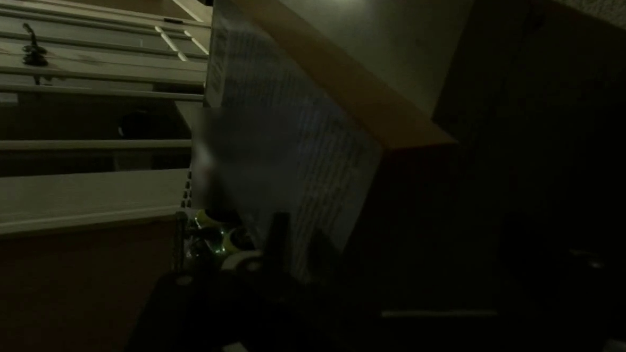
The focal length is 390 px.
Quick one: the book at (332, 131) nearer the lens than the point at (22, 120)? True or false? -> true
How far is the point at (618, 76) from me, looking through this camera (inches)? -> Depth: 7.1 inches.
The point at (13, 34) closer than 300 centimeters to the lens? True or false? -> true
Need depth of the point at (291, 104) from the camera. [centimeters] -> Its depth is about 15.8 centimeters.
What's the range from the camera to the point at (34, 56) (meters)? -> Looks like 1.260 meters.
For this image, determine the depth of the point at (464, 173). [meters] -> Its depth is about 0.157 meters.
